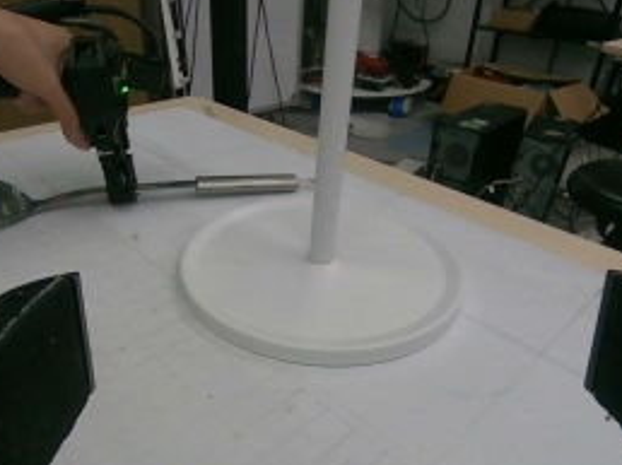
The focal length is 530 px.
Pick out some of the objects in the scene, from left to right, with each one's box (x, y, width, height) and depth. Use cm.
1. white round stand: [181, 198, 279, 168], 36.2 cm
2. black computer tower: [422, 104, 104, 101], 166.8 cm
3. cardboard box: [444, 63, 164, 60], 224.1 cm
4. cardboard box: [489, 7, 51, 24], 288.5 cm
5. black computer tower: [504, 116, 75, 106], 164.7 cm

